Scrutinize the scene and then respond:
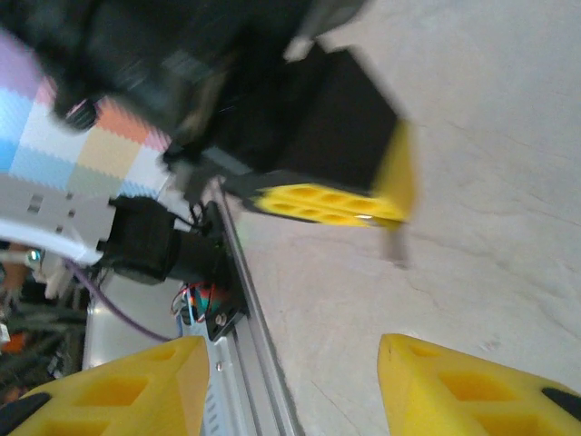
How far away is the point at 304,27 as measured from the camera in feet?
0.370

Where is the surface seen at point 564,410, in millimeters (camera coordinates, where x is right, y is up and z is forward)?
(45, -31, 57)

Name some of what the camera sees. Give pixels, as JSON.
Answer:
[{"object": "key", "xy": [396, 243]}]

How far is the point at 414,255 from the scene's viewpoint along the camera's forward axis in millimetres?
258

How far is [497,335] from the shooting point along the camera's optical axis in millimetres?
203

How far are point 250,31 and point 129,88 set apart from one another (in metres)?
0.042

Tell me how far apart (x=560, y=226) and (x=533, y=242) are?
0.051 feet

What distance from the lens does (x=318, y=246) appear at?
13.31 inches

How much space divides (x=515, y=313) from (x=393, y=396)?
0.158m

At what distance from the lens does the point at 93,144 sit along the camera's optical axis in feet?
2.085

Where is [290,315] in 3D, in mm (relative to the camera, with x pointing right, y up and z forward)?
(4, -92, 340)

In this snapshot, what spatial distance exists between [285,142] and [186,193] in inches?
2.28

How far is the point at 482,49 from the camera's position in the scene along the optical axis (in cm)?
26.4

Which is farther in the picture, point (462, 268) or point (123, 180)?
point (123, 180)

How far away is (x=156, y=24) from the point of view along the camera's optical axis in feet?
0.331

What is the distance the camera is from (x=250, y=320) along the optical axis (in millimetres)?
385

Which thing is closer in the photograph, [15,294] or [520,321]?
[520,321]

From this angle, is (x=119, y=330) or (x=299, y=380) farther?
(x=119, y=330)
